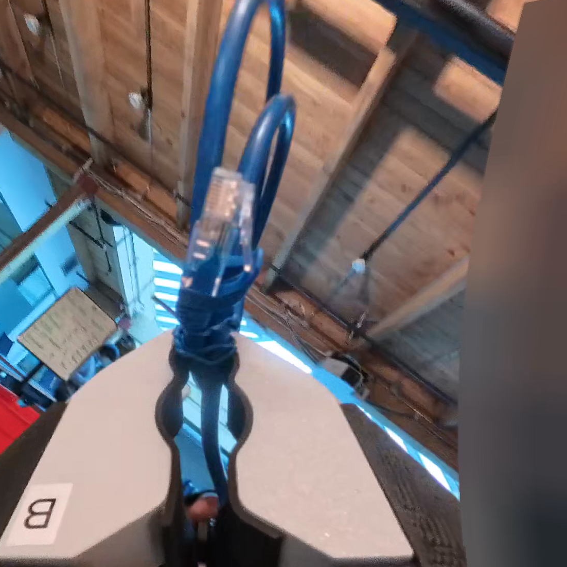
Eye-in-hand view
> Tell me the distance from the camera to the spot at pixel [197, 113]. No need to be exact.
It's about 373 cm away.
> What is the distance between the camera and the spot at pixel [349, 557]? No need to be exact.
Looks like 6 cm.
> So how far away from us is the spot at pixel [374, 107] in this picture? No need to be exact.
Somewhere near 291 cm.
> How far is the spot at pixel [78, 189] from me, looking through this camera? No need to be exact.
It's about 491 cm away.
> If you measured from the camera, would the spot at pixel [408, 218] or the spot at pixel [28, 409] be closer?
It looks like the spot at pixel [28, 409] is nearer.
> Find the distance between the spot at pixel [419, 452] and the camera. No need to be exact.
I'd say 464 cm.
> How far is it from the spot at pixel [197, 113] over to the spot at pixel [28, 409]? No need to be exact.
roughly 351 cm
